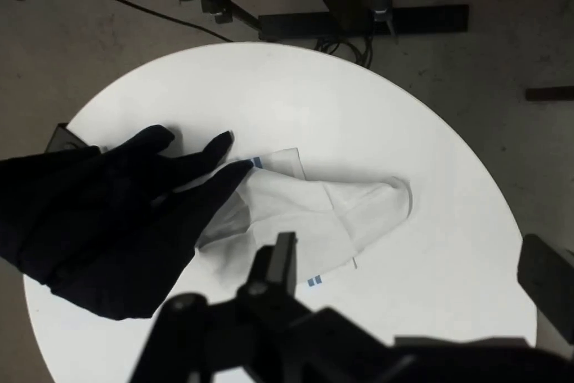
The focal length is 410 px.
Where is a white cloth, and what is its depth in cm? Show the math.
Position in the image: (300, 223)
Endpoints: (303, 169), (304, 282)
Size in pixels = sqrt((304 - 303)^2 + (282 - 169)^2) = 113 px
Actual size ≈ 18.3 cm
Distance = focal length * actual size / size in pixels = 410 * 18.3 / 113 = 66.4 cm
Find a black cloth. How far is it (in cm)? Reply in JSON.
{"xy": [100, 223], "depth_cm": 47.5}
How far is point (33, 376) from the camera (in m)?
1.90
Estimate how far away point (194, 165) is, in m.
0.66
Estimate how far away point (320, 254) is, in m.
0.65
